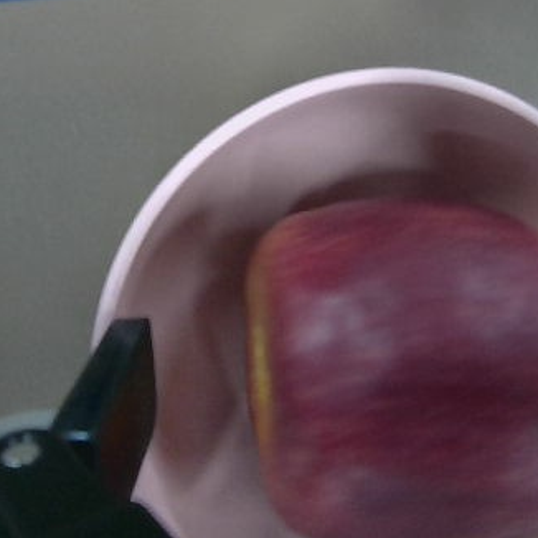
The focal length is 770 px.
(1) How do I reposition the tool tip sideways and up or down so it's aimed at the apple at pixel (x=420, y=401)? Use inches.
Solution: Right by 0.3 inches; down by 0.2 inches
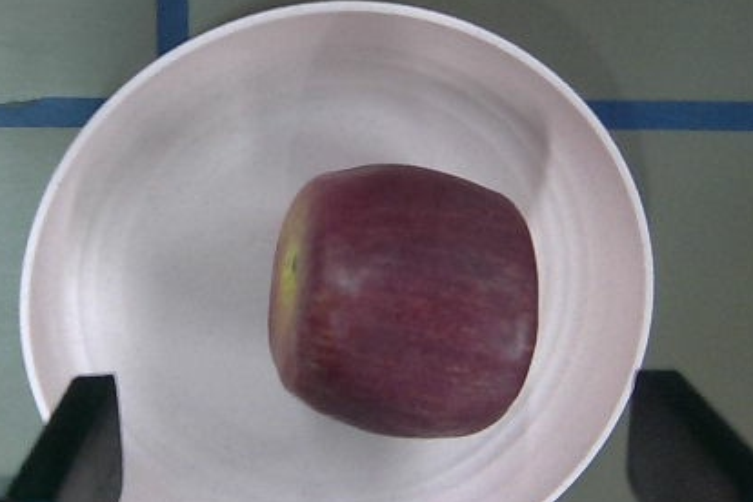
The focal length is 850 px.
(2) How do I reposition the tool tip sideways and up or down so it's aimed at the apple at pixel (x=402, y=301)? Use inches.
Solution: Right by 0.4 inches; up by 0.1 inches
